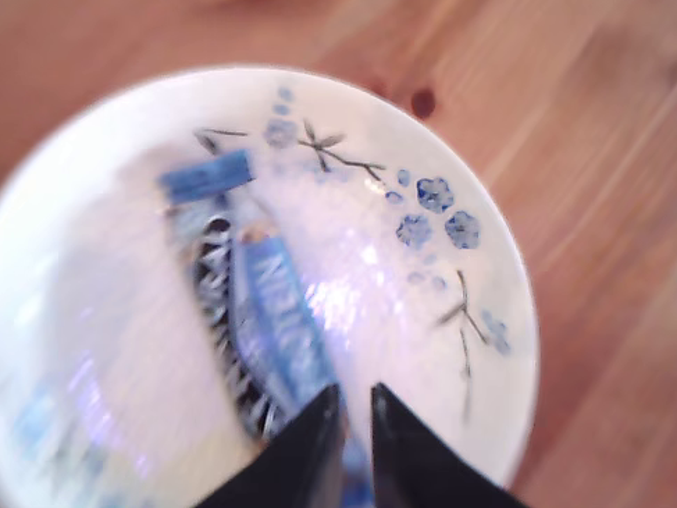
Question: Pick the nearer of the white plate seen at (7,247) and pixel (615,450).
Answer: white plate seen at (7,247)

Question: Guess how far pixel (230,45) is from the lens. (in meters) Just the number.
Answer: 0.265

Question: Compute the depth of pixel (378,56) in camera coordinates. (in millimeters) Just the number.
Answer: 277

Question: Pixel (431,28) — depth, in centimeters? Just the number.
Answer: 28.4

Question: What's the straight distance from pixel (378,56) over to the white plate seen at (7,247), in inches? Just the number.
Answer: 6.6

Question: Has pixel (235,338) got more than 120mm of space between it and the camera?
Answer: Yes.

